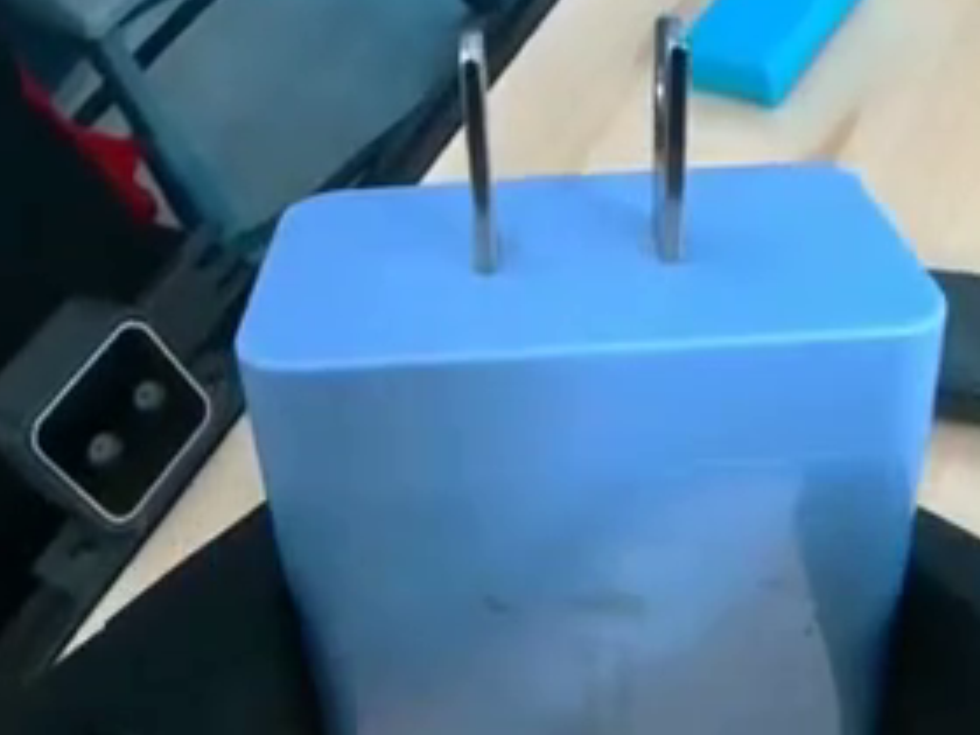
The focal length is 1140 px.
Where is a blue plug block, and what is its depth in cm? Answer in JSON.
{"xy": [572, 505], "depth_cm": 7.9}
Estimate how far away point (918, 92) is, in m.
0.34
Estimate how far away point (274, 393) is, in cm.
7.5
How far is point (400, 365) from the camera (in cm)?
7.4
